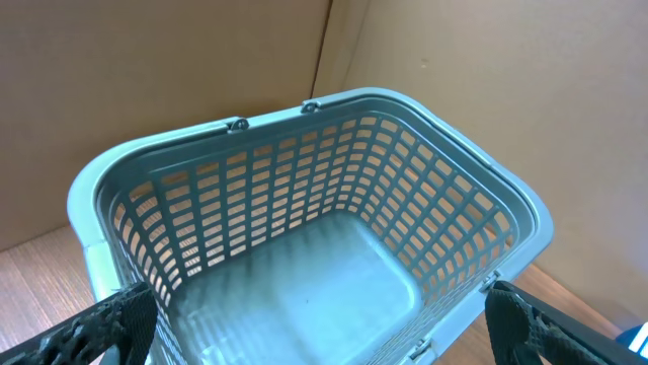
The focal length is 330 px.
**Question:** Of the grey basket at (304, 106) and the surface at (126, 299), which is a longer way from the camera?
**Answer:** The grey basket at (304, 106).

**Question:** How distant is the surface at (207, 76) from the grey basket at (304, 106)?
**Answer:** Approx. 0.260 meters.

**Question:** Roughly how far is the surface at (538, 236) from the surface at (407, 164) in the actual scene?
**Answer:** Approx. 0.213 meters.

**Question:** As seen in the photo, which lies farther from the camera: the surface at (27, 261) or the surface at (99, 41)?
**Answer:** The surface at (27, 261).

